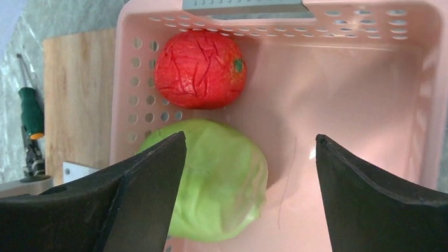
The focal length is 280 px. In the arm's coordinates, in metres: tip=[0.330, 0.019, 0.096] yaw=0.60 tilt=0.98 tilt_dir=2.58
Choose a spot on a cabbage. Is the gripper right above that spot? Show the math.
Cabbage: at (221, 194)
Spot straight below the gripper: (305, 128)
Gap right in the image ≈ -0.029 m
Gap up in the image ≈ -0.038 m
Image right, in the arm's axes = (cos(yaw), sin(yaw)) = (cos(0.60), sin(0.60)) = (0.825, 0.565)
Image up, in the arm's axes = (-sin(yaw), cos(yaw)) = (-0.565, 0.825)
Move = gap right × image right + gap up × image up = -0.029 × (0.825, 0.565) + (-0.038) × (-0.565, 0.825) = (-0.002, -0.048) m
New position = tip + move = (0.330, 0.019) + (-0.002, -0.048) = (0.328, -0.029) m
Distance to move = √((-0.002)² + (-0.048)²) = 0.048 m
Lined up (within 0.02 m)? 0.048 ≥ 0.02, so no
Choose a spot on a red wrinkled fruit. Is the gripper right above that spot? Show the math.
Red wrinkled fruit: at (200, 70)
Spot straight below the gripper: (305, 128)
Gap right in the image ≈ -0.058 m
Gap up in the image ≈ 0.043 m
Image right, in the arm's axes = (cos(yaw), sin(yaw)) = (cos(0.60), sin(0.60)) = (0.825, 0.565)
Image up, in the arm's axes = (-sin(yaw), cos(yaw)) = (-0.565, 0.825)
Move = gap right × image right + gap up × image up = -0.058 × (0.825, 0.565) + 0.043 × (-0.565, 0.825) = (-0.072, 0.003) m
New position = tip + move = (0.330, 0.019) + (-0.072, 0.003) = (0.258, 0.022) m
Distance to move = √((-0.072)² + 0.003²) = 0.072 m
Lined up (within 0.02 m)? 0.072 ≥ 0.02, so no
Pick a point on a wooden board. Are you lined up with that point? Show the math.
Wooden board: at (78, 53)
Spot straight below the gripper: (305, 128)
Gap right in the image ≈ -0.299 m
Gap up in the image ≈ 0.085 m
Image right, in the arm's axes = (cos(yaw), sin(yaw)) = (cos(0.60), sin(0.60)) = (0.825, 0.565)
Image up, in the arm's axes = (-sin(yaw), cos(yaw)) = (-0.565, 0.825)
Move = gap right × image right + gap up × image up = -0.299 × (0.825, 0.565) + 0.085 × (-0.565, 0.825) = (-0.295, -0.099) m
New position = tip + move = (0.330, 0.019) + (-0.295, -0.099) = (0.035, -0.080) m
Distance to move = √((-0.295)² + (-0.099)²) = 0.311 m
Lined up (within 0.02 m)? 0.311 ≥ 0.02, so no
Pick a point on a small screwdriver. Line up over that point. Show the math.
Small screwdriver: at (31, 109)
Spot straight below the gripper: (305, 128)
Gap right in the image ≈ -0.425 m
Gap up in the image ≈ 0.012 m
Image right, in the arm's axes = (cos(yaw), sin(yaw)) = (cos(0.60), sin(0.60)) = (0.825, 0.565)
Image up, in the arm's axes = (-sin(yaw), cos(yaw)) = (-0.565, 0.825)
Move = gap right × image right + gap up × image up = -0.425 × (0.825, 0.565) + 0.012 × (-0.565, 0.825) = (-0.357, -0.230) m
New position = tip + move = (0.330, 0.019) + (-0.357, -0.230) = (-0.027, -0.211) m
Distance to move = √((-0.357)² + (-0.230)²) = 0.425 m
Lined up before moving (within 0.02 m)? 0.425 ≥ 0.02, so no
